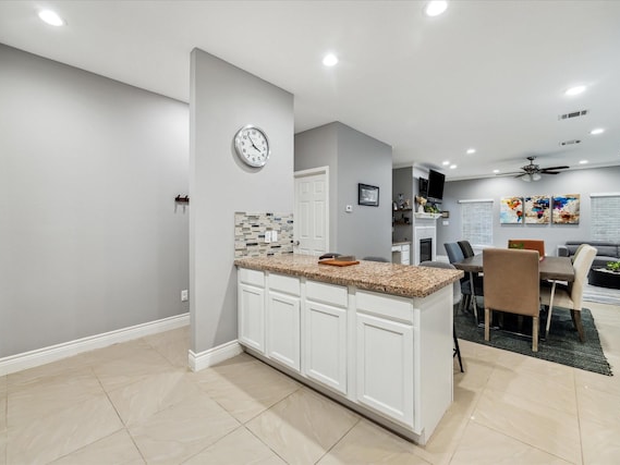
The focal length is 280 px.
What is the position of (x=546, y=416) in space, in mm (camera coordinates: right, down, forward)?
(1494, 1166, 1809)

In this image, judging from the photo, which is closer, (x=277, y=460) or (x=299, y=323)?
(x=277, y=460)

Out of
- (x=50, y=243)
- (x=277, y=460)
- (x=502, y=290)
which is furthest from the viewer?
(x=502, y=290)

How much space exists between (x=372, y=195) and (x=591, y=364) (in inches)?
124

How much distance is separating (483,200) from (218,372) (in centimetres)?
858

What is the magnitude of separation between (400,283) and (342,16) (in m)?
1.90

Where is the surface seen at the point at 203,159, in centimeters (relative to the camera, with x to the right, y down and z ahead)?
(-91, -62, 237)

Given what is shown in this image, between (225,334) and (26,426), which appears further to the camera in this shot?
(225,334)

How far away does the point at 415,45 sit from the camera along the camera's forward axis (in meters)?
2.33

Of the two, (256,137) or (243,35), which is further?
(256,137)

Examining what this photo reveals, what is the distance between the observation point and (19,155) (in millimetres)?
2277

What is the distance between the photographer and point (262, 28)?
83.7 inches

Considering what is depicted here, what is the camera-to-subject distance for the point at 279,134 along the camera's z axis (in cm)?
298

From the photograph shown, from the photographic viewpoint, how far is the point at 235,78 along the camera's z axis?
2614mm

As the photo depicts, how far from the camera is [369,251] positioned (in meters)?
4.70

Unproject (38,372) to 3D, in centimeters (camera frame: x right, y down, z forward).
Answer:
(-223, 115, 225)

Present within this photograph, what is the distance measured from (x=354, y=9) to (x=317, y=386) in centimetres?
267

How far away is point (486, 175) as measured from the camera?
323 inches

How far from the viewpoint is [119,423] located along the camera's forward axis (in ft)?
5.61

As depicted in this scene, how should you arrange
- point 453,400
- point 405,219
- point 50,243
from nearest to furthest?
point 453,400, point 50,243, point 405,219

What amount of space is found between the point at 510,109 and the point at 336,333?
3.74 meters

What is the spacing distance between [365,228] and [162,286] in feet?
9.93

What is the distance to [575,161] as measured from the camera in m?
6.59
